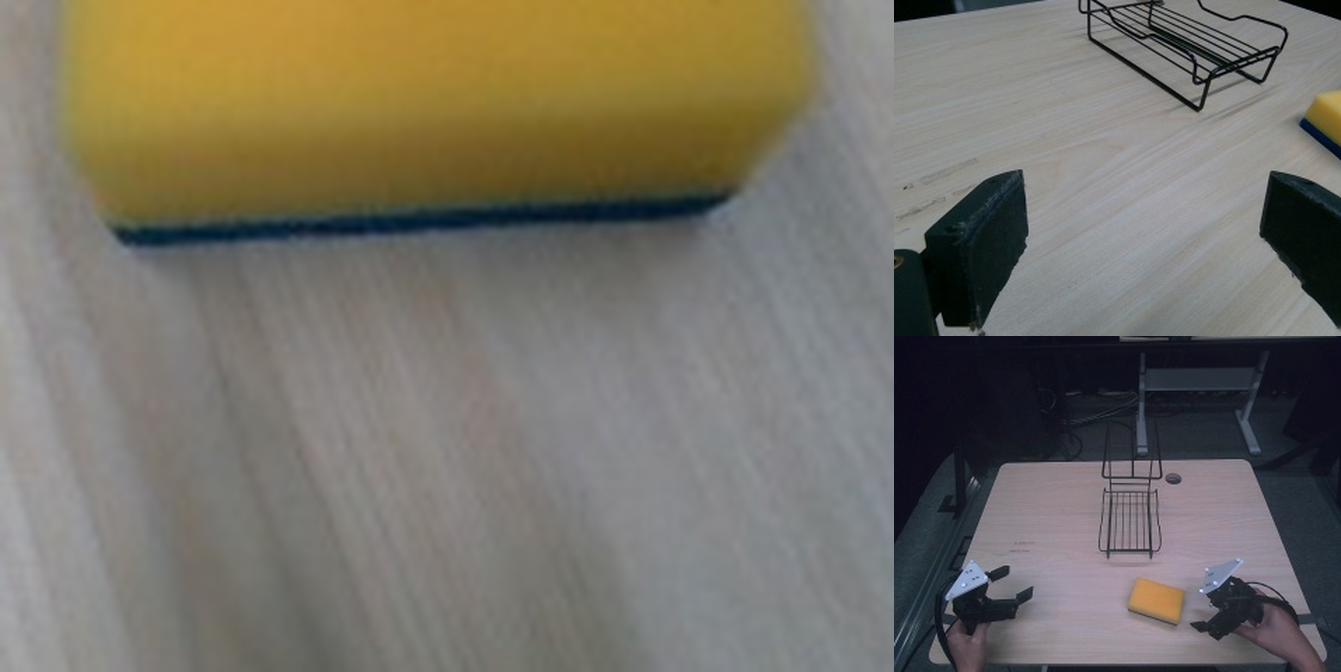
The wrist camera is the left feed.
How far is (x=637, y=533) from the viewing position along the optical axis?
0.149 metres

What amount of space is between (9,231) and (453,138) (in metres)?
0.056

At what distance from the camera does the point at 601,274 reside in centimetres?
15.4

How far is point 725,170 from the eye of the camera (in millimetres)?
139

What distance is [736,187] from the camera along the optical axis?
146mm

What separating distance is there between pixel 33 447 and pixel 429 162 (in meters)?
0.054

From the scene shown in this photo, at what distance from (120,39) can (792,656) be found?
3.71 inches

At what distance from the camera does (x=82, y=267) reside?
0.488ft

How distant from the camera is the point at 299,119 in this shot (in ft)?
0.396

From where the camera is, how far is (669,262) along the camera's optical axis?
0.155m

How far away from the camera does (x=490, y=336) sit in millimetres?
152

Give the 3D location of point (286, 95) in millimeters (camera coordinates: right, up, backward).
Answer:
(-15, 22, -120)

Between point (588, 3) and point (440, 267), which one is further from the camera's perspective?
point (440, 267)

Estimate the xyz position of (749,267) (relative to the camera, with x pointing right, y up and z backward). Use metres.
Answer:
(0.034, 0.008, -0.156)

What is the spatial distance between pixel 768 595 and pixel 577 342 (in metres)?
0.034

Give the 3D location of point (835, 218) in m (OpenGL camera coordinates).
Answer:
(0.044, 0.013, -0.158)

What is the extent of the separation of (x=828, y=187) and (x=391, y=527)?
0.209ft

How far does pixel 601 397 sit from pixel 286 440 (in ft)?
0.115

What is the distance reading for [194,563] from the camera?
0.143 meters
